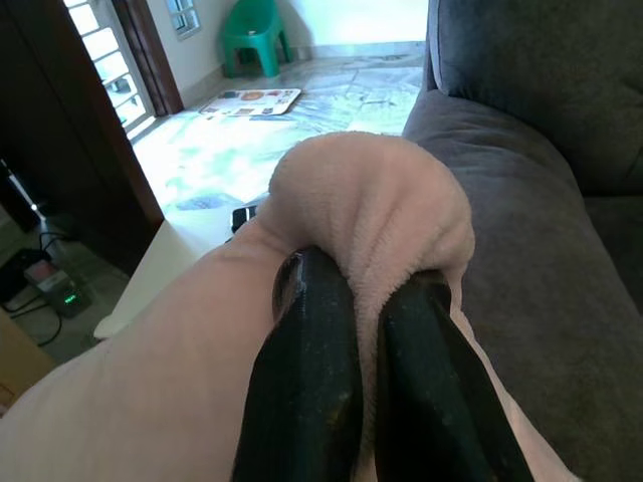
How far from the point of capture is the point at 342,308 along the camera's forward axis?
0.218 ft

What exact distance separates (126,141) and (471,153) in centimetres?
66.5

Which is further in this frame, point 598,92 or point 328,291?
point 598,92

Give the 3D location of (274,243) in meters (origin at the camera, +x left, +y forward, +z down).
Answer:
(0.013, 0.109, 0.002)

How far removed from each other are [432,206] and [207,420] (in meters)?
0.073

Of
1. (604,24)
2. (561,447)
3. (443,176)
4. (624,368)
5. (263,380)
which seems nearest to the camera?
(263,380)

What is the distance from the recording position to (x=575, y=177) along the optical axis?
0.639 m

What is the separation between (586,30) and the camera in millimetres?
564

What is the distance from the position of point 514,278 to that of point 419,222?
300mm

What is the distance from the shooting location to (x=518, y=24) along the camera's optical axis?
1.918 ft

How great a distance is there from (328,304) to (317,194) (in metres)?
0.028

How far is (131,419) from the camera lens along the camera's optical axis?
105 mm

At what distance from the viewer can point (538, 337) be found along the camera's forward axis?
0.298 m

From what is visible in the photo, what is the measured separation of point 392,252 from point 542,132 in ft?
2.159

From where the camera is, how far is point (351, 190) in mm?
82

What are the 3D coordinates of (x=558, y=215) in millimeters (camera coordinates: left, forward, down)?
(-251, 431, -24)

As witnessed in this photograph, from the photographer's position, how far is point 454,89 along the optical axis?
2.205ft

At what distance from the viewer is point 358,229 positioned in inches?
3.04

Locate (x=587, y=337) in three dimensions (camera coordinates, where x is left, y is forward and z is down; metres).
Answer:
(-0.202, 0.307, 0.077)

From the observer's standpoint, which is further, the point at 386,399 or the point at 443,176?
the point at 443,176

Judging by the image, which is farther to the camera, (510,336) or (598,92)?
(598,92)

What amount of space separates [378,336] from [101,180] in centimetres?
100.1

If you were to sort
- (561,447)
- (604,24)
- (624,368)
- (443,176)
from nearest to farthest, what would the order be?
(443,176), (561,447), (624,368), (604,24)
